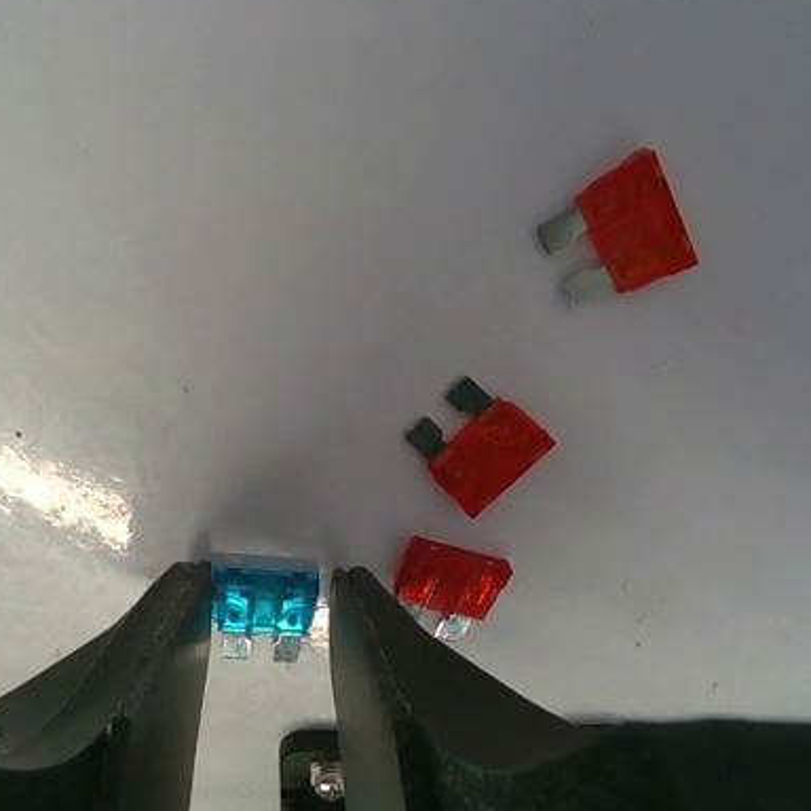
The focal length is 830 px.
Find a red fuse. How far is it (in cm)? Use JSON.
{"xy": [478, 465], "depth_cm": 13.9}
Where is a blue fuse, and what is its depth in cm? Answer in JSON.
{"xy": [262, 594], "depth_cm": 14.5}
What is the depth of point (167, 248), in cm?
12.7
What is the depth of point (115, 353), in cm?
13.4
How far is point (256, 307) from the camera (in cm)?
13.1
